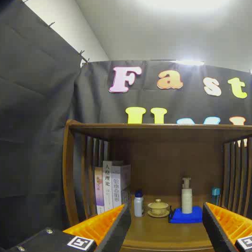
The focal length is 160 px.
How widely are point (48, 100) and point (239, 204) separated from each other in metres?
1.284

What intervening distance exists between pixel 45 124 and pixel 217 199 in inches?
43.61

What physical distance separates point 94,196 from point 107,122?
74.4 centimetres

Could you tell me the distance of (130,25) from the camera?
225.8 centimetres

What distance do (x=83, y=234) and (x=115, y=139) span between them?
577 millimetres

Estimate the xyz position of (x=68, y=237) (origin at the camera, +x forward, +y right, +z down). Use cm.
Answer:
(6.6, -4.2, 7.4)

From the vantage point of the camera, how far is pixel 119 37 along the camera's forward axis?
2596 millimetres

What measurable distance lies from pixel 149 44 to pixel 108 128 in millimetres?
2970

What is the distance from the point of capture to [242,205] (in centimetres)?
33.5

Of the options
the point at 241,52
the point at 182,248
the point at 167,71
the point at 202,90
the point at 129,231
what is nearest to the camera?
the point at 182,248

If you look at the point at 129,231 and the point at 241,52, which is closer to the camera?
the point at 129,231

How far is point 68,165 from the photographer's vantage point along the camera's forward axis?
395mm

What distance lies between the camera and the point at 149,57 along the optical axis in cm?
302.8

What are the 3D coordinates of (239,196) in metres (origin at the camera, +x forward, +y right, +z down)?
(0.360, 0.362, 0.267)

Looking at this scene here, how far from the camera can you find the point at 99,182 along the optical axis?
522 millimetres

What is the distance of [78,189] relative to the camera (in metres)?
0.914

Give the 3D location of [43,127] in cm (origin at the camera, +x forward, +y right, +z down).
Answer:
(96.5, -57.7, -0.4)

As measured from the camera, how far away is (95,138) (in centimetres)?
59.3

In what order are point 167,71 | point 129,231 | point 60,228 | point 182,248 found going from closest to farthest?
point 182,248 → point 129,231 → point 60,228 → point 167,71

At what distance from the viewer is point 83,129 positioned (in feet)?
1.423

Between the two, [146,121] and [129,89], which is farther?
[129,89]

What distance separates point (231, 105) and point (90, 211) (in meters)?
1.314

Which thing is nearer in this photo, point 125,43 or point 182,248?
point 182,248
